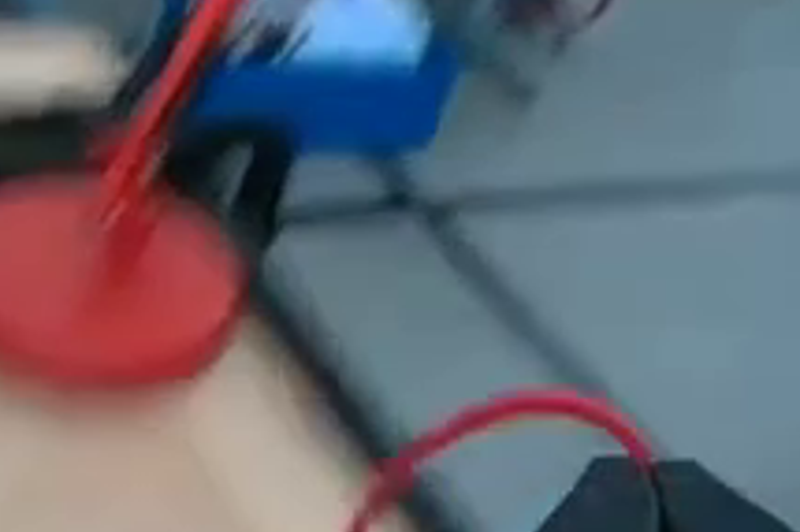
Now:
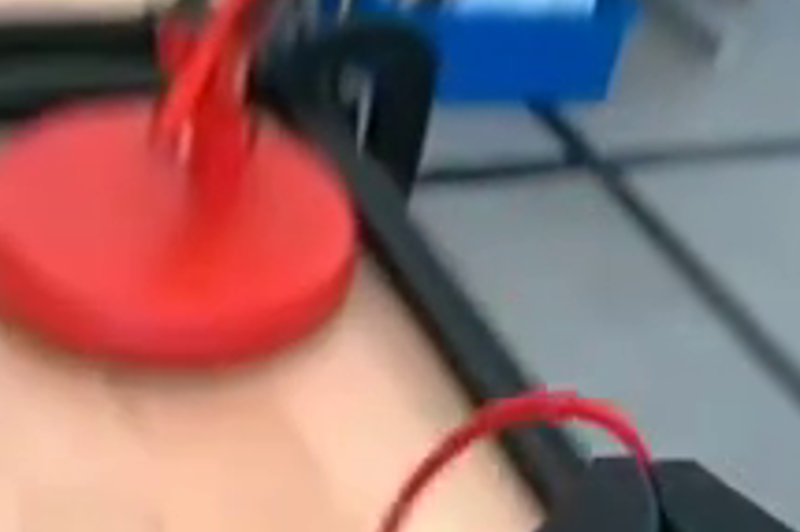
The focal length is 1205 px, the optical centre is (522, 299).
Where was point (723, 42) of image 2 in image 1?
[540, 93]
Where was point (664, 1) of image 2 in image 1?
[486, 54]
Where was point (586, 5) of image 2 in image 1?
[412, 62]
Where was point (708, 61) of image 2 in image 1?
[526, 110]
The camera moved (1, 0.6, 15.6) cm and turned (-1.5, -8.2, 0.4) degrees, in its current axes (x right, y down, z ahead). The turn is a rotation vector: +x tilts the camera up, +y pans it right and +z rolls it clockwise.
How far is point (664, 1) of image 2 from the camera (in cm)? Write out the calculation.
Match in image 1: (486, 54)
Lens distortion: small
Corrected for the turn = (486, 54) rotated by (1.5, 8.2, -0.4) degrees = (658, 19)
Parallax in y = 19 − 1 = 18 px
Pixels from centre = 19 − 299 = -280 px
Depth = (focal length × move down − pixels from centre × move ahead) ÷ parallax = (1205 × 0.6 − (-280) × 15.6) ÷ 18 = (723 − (-4368)) ÷ 18 = 5091 ÷ 18 = 282.8 cm
